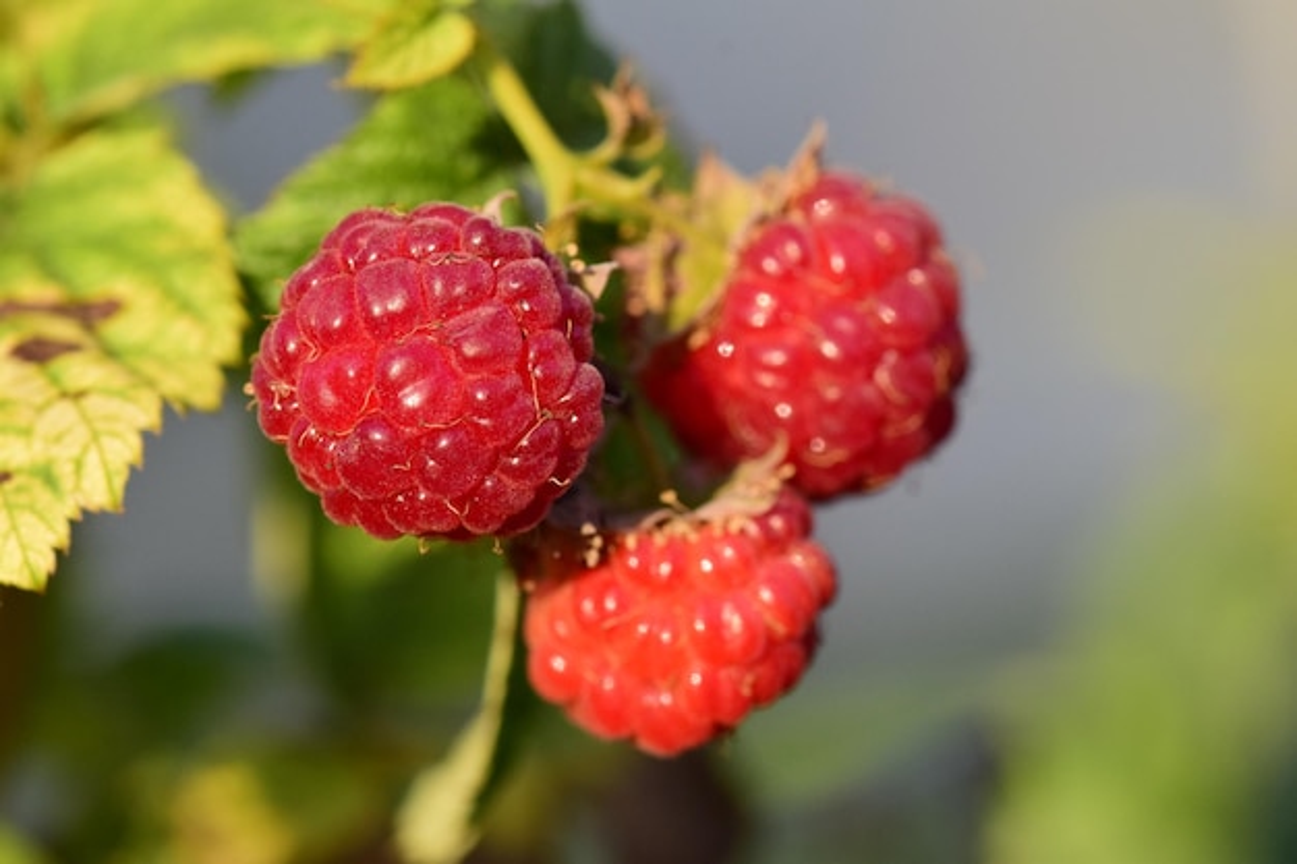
Prompt: Depth of the raspberry at column 429, row 373 from the viewer? Reply in plain English.
Response: Approximately 14.0 centimeters.

Prompt: To grasp the raspberry at column 429, row 373, what opening width is needed? Reply in plain English.
Response: About 1.7 centimeters, judging by the image.

Prompt: Give me the depth of the green leaf at column 382, row 175. Reply in plain English.
Response: About 16.9 centimeters.

